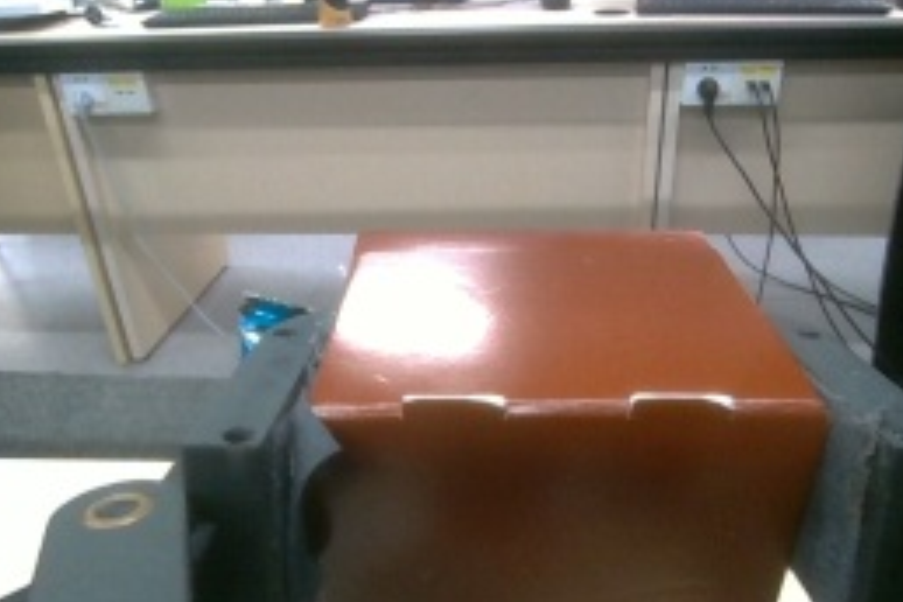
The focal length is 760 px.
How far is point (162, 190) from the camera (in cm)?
155.2
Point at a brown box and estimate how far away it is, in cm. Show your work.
Location: (568, 407)
Endpoints: (321, 485), (811, 479)
Span in the image = sqrt((811 - 321)^2 + (485 - 479)^2) = 490 px
Physical span ≈ 5.0 cm
Distance from the camera = focal length * physical span / span in the image = 760 * 5.0 / 490 = 7.8 cm
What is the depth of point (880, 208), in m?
1.445
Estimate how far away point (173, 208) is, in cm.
157.3
